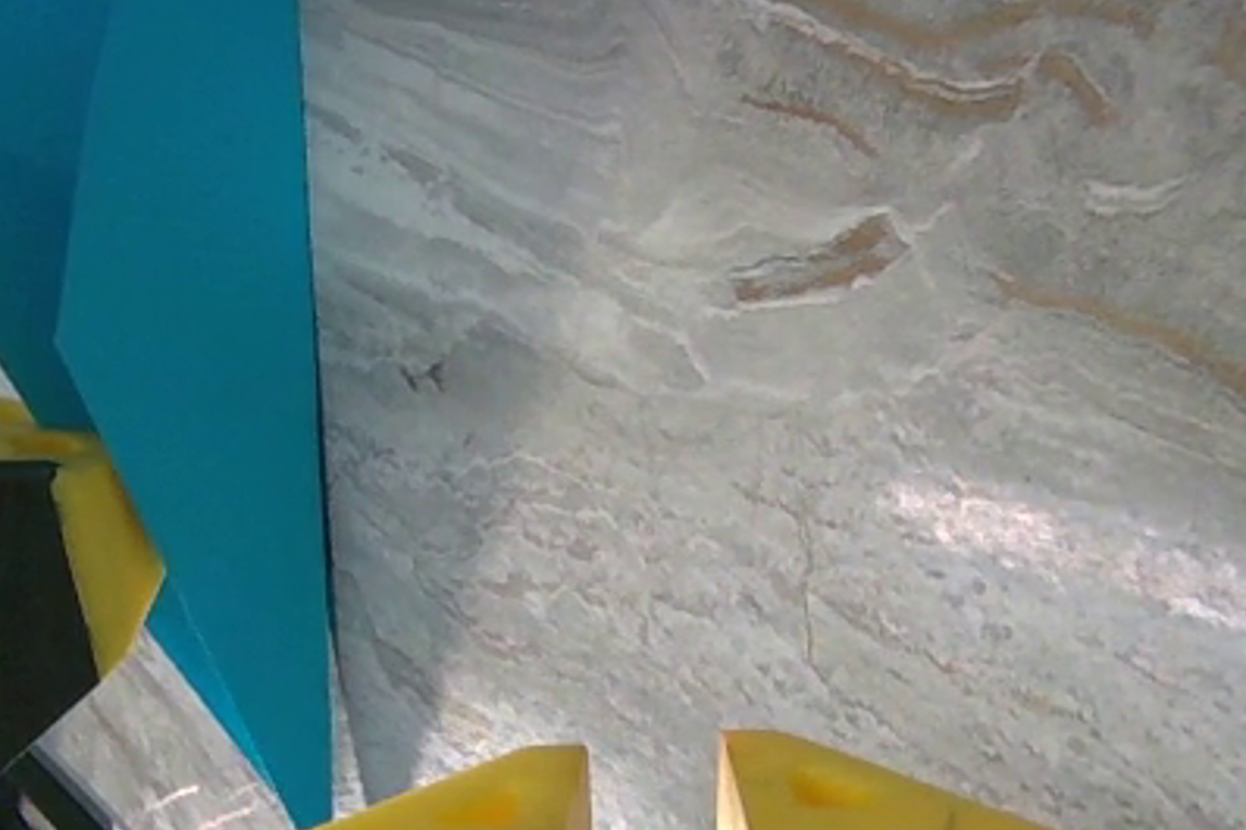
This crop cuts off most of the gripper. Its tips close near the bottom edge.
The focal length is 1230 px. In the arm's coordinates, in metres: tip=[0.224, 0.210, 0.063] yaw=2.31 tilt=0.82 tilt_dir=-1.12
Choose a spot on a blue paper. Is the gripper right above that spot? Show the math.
Blue paper: pixel (51, 36)
Going straight down, the gripper lands at: (1001, 585)
Offset right in the image ~ -0.147 m
Offset up in the image ~ 0.060 m
Image right, in the arm's axes = (cos(yaw), sin(yaw)) = (cos(2.31), sin(2.31)) = (-0.674, 0.739)
Image up, in the arm's axes = (-sin(yaw), cos(yaw)) = (-0.739, -0.674)
Move = offset right * image right + offset up * image up = -0.147 * (-0.674, 0.739) + 0.060 * (-0.739, -0.674) = (0.055, -0.149) m
Target = tip + move = (0.224, 0.210) + (0.055, -0.149) = (0.279, 0.061) m
Distance to move = sqrt(0.055**2 + (-0.149)**2) = 0.159 m
Lined up (within 0.02 m)? 0.159 >= 0.02, so no
